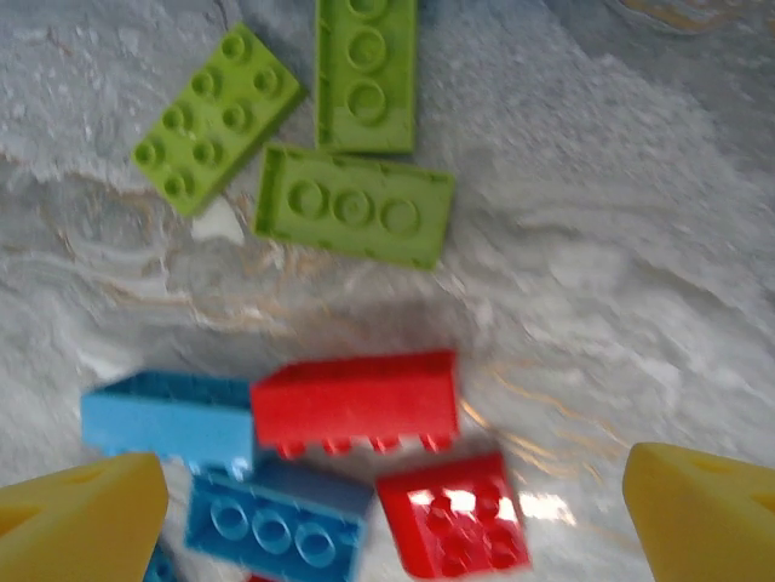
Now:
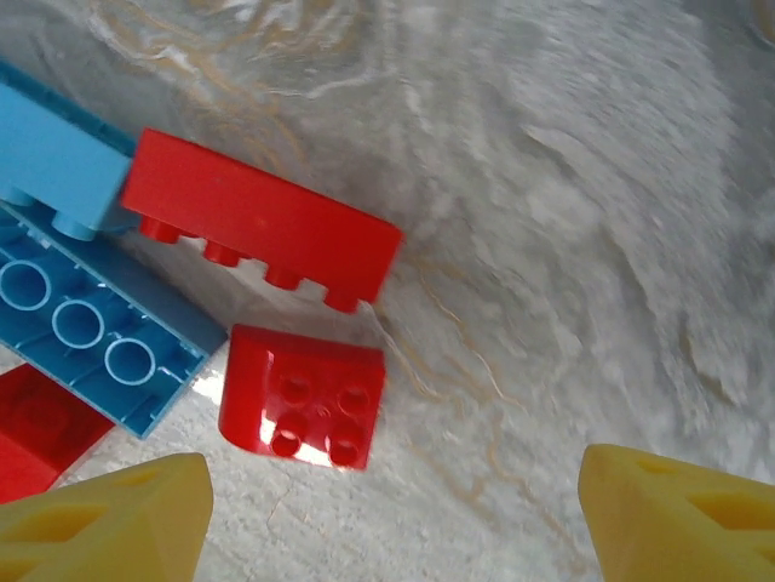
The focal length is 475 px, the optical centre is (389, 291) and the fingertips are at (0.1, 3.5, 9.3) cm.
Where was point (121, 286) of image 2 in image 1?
[289, 492]
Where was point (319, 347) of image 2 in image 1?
[446, 472]
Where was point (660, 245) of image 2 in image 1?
[701, 246]
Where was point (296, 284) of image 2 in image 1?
[397, 442]
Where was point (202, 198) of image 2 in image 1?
[305, 415]
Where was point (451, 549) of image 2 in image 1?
out of view
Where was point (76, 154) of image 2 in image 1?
[221, 425]
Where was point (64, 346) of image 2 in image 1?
[270, 551]
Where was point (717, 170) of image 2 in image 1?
[717, 155]
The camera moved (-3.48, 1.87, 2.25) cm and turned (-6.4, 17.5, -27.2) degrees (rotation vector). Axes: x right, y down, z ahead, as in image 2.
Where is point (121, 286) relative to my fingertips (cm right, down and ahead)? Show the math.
In image 1: (289, 492)
Lens distortion: small
With the camera's turn undone = (289, 492) rotated by (6.4, -17.5, 27.2) degrees = (51, 348)
Disparity in x = 51 − 121 = -70 px
Pixels from centre = 51 − 389 = -338 px
Depth = (focal length × move right − pixels from centre × move ahead) ÷ disparity = (475 × (-3.48) − (-338) × 2.25) ÷ (-70) = (-1653 − (-760.5)) ÷ (-70) = -892.5 ÷ (-70) = 12.8 cm
Right of the camera = (x − centre x) × depth ÷ focal length = (121 − 389) × 12.8 ÷ 475 = -7.2 cm
Down from the camera = (y − centre y) × depth ÷ focal length = (286 − 291) × 12.8 ÷ 475 = -0.1 cm
From the fingertips = (right, down, depth) − fingertips = (-7.2, -0.1, 12.8) − (0.1, 3.5, 9.3) = (-7.3, -3.6, 3.5) cm
Is that point where the fingertips would close? no
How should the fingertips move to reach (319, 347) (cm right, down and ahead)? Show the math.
In image 1: (446, 472)
Lens distortion: small
With the camera's turn undone = (446, 472) rotated by (6.4, -17.5, 27.2) degrees = (228, 392)
Disparity in x = 228 − 319 = -91 px
Pixels from centre = 228 − 389 = -161 px
Depth = (focal length × move right − pixels from centre × move ahead) ÷ disparity = (475 × (-3.48) − (-161) × 2.25) ÷ (-91) = (-1653 − (-362.25)) ÷ (-91) = -1290.75 ÷ (-91) = 14.2 cm
Right of the camera = (x − centre x) × depth ÷ focal length = (319 − 389) × 14.2 ÷ 475 = -2.1 cm
Down from the camera = (y − centre y) × depth ÷ focal length = (347 − 291) × 14.2 ÷ 475 = 1.7 cm
From the fingertips = (right, down, depth) − fingertips = (-2.1, 1.7, 14.2) − (0.1, 3.5, 9.3) = (-2.2, -1.8, 4.9) cm
Is that point where the fingertips would close? no
